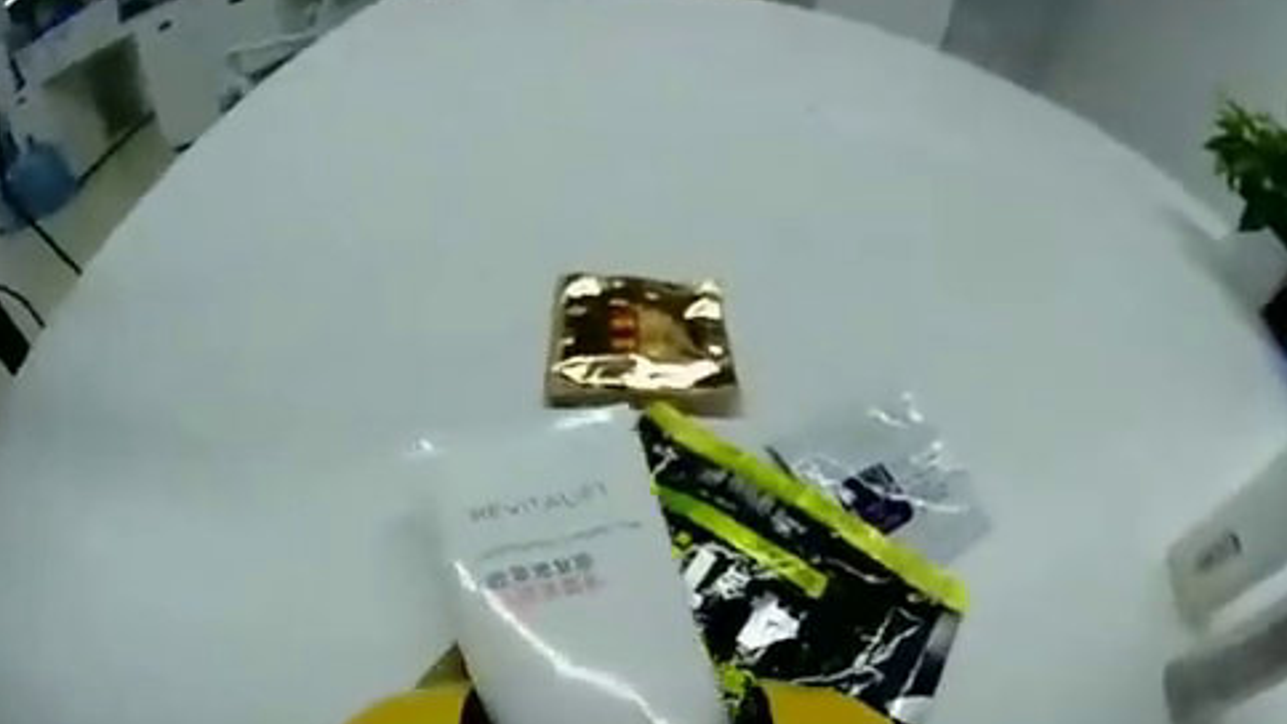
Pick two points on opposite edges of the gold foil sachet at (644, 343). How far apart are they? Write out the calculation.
Actual size ≈ 6.3 cm
Endpoints: (553, 338), (728, 348)
Apparent size = √((728 - 553)² + (348 - 338)²) = 175 px
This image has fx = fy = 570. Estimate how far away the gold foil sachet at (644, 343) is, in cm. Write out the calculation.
Distance from the camera = focal length × actual size / apparent size = 570 × 6.3 / 175 = 20.5 cm
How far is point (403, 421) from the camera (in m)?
0.172
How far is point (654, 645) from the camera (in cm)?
10.6
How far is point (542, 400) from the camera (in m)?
0.180
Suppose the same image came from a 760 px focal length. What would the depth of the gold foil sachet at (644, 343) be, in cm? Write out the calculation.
Distance from the camera = focal length × actual size / apparent size = 760 × 6.3 / 175 = 27.4 cm
